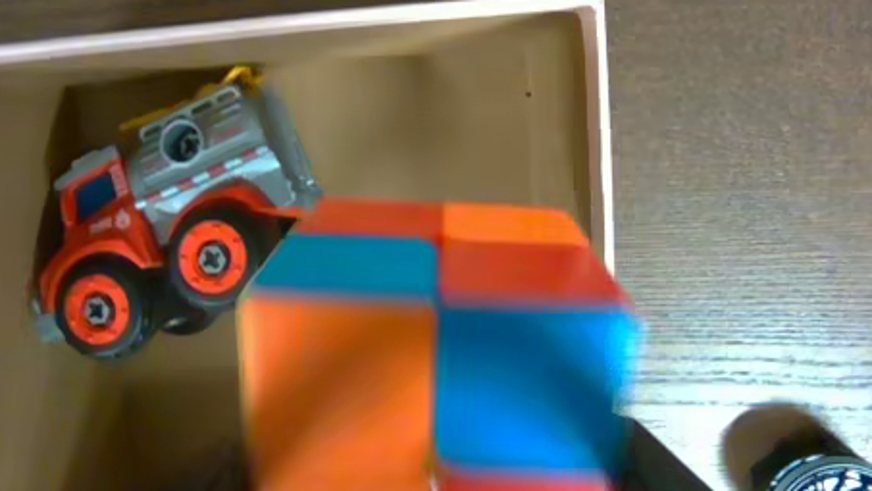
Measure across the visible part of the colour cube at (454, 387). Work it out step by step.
True size: about 4.5 cm
Edge pixels: (243, 387), (626, 387)
Size in the image = 626 - 243 = 383 px
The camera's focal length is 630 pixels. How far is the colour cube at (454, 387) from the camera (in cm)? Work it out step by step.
Depth = focal length * true size / size in the image = 630 * 4.5 / 383 = 7.4 cm
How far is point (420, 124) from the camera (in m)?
0.246
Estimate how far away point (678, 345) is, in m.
0.260
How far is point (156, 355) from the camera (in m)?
0.265
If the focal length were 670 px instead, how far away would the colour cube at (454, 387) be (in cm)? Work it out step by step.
Depth = focal length * true size / size in the image = 670 * 4.5 / 383 = 7.9 cm
